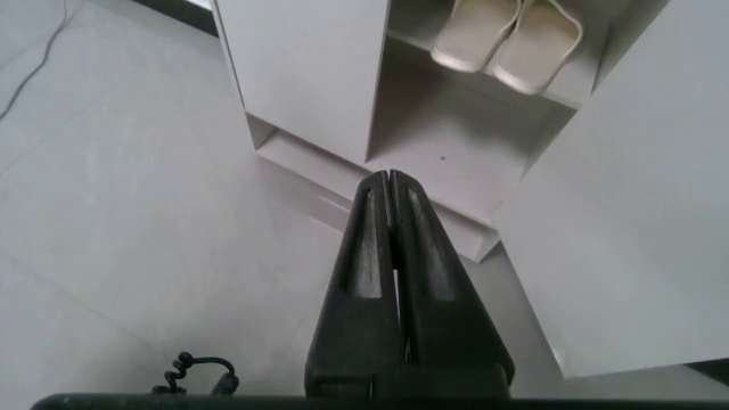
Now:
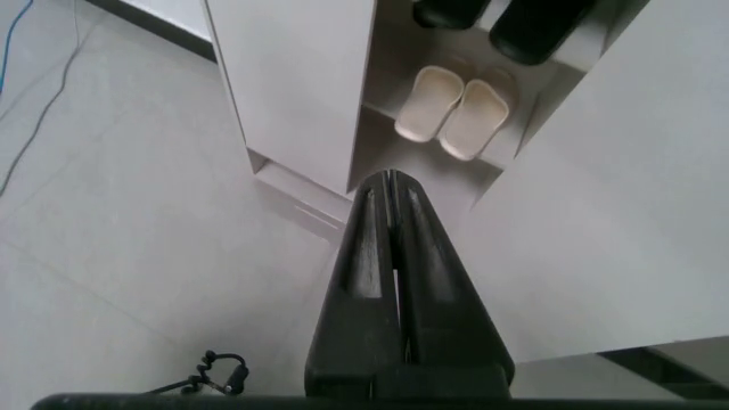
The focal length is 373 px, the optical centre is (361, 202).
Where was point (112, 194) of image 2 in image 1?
[90, 174]
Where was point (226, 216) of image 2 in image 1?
[220, 199]
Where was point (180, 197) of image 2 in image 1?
[169, 178]
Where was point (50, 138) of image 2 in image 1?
[26, 115]
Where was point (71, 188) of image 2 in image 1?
[44, 168]
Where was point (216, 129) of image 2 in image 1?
[214, 105]
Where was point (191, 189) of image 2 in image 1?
[182, 169]
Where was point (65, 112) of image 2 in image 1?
[45, 88]
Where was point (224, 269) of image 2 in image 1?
[217, 259]
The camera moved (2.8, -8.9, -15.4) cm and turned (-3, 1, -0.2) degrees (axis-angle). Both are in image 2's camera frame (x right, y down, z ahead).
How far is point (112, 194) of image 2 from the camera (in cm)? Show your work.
Match in image 1: (90, 174)
Lens distortion: small
Without the rotation = (90, 174) rotated by (3, -1, 0.2) degrees = (79, 153)
Shift in y = 153 - 194 = -41 px
Pixels from centre = 153 - 202 = -49 px
Depth = (focal length · move down - pixels from centre · move ahead) / shift = (373 · (-8.9) - (-49) · (-15.4)) / (-41) = (-3319.7 - 754.6) / (-41) = -4074.3 / (-41) = 99.4 cm
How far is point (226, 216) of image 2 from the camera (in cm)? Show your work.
Match in image 1: (220, 199)
Lens distortion: small
Without the rotation = (220, 199) rotated by (3, -1, 0.2) degrees = (212, 179)
Shift in y = 179 - 216 = -37 px
Pixels from centre = 179 - 202 = -23 px
Depth = (focal length · move down - pixels from centre · move ahead) / shift = (373 · (-8.9) - (-23) · (-15.4)) / (-37) = (-3319.7 - 354.2) / (-37) = -3673.9 / (-37) = 99.3 cm
